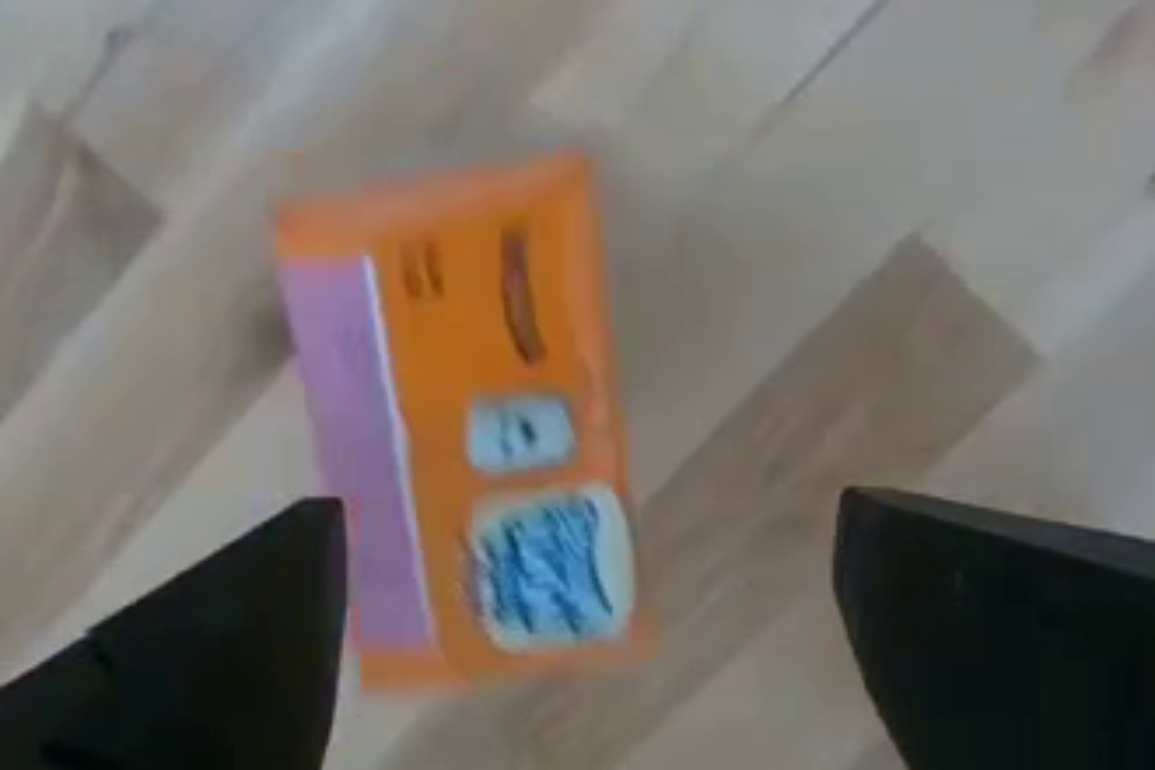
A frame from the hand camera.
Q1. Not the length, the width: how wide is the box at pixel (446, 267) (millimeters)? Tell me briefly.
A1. About 41 mm.

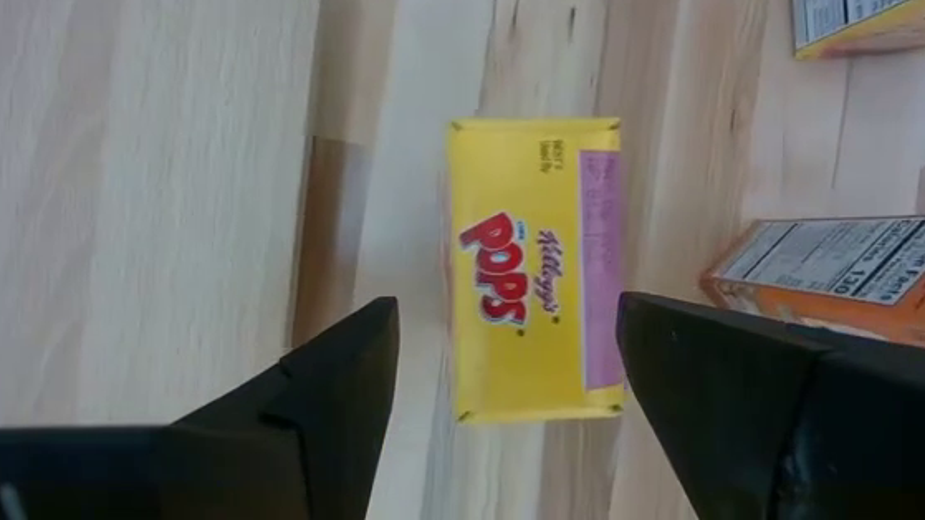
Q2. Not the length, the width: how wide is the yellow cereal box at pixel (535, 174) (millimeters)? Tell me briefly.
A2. About 39 mm.

